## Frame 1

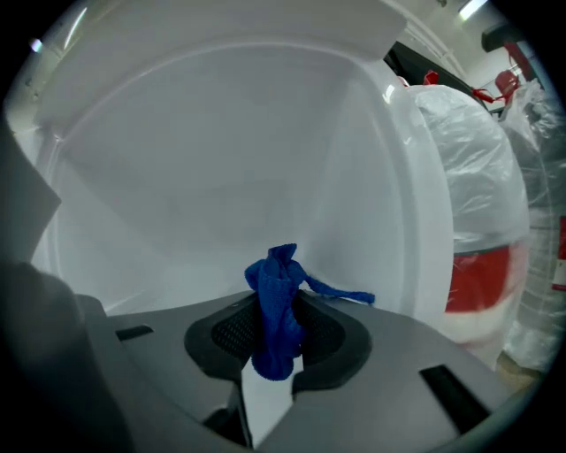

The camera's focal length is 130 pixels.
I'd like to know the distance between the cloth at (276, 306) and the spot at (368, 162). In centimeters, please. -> 22.5 cm
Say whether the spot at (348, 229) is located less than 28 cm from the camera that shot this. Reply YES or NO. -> YES
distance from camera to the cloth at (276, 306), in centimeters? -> 8.4 cm
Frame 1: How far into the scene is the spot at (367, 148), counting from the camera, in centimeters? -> 17.9 cm
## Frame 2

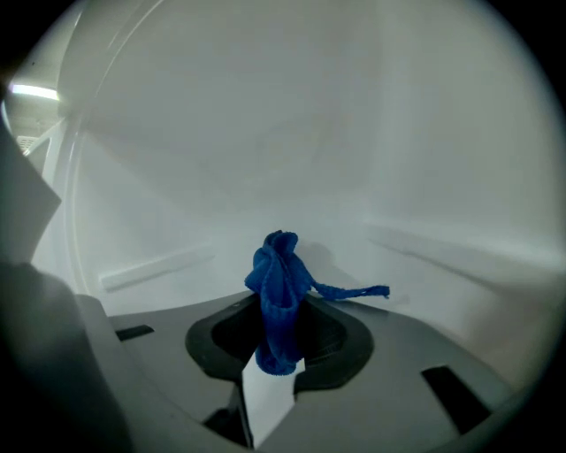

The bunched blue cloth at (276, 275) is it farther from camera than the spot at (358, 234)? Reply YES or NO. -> NO
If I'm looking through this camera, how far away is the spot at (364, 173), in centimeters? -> 12.4 cm
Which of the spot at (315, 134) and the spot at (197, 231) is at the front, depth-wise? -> the spot at (315, 134)
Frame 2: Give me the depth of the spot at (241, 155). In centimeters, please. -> 14.8 cm
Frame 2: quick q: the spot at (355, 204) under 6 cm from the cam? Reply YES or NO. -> NO
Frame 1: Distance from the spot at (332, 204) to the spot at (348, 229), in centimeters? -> 4.5 cm
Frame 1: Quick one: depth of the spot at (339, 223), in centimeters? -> 19.5 cm
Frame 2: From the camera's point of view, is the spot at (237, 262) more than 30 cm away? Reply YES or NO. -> NO
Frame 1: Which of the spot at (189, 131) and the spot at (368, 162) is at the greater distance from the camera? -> the spot at (368, 162)
